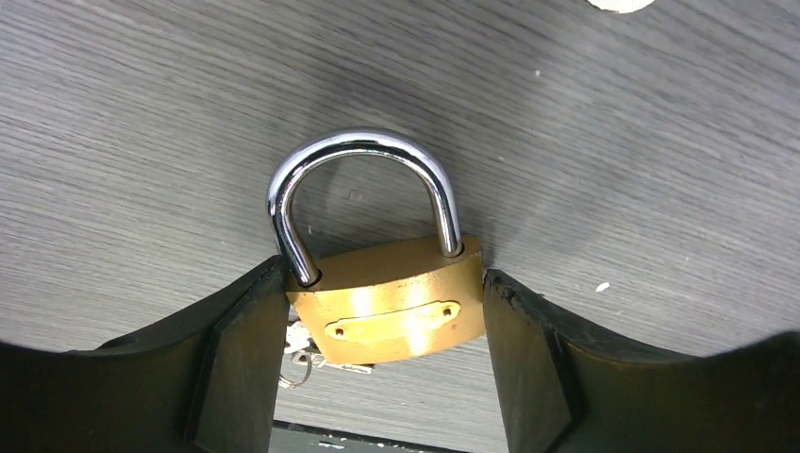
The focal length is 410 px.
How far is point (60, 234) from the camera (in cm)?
14.4
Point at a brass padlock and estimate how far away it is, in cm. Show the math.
Pixel: (387, 299)
Edges: (288, 263), (458, 225)
Size in pixels = sqrt((458 - 288)^2 + (263 - 225)^2) = 174 px
True size ≈ 5.4 cm
Distance from the camera = focal length * true size / size in pixels = 410 * 5.4 / 174 = 12.7 cm
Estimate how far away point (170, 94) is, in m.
0.107
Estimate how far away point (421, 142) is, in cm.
11.5
